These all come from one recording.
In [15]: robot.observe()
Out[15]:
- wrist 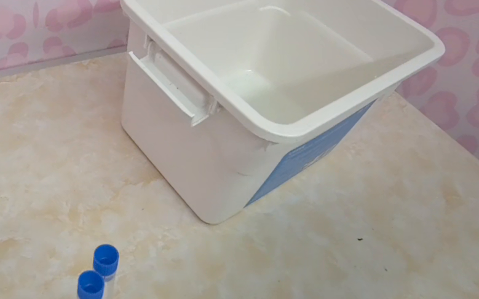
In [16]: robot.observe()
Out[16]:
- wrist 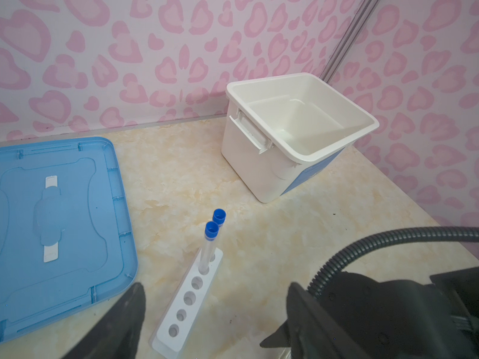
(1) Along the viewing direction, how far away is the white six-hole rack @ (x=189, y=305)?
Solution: I'd estimate 27.5 centimetres.
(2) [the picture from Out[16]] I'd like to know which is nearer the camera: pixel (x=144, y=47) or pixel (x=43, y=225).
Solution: pixel (x=43, y=225)
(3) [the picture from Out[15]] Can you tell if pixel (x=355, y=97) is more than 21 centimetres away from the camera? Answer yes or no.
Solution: yes
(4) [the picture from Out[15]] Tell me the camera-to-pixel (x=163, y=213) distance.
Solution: About 47.6 centimetres from the camera.
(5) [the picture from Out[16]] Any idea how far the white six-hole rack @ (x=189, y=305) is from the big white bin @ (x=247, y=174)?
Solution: Straight line: 28.5 centimetres.
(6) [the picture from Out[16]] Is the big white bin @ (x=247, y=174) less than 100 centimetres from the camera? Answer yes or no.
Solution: yes
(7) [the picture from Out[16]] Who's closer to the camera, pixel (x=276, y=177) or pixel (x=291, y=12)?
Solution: I'd say pixel (x=276, y=177).
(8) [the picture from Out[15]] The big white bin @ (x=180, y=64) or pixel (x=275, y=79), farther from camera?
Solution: Pixel (x=275, y=79) is further away.
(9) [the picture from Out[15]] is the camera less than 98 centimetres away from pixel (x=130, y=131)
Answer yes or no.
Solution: yes
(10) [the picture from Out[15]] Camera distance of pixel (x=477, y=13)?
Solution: 81.3 centimetres.
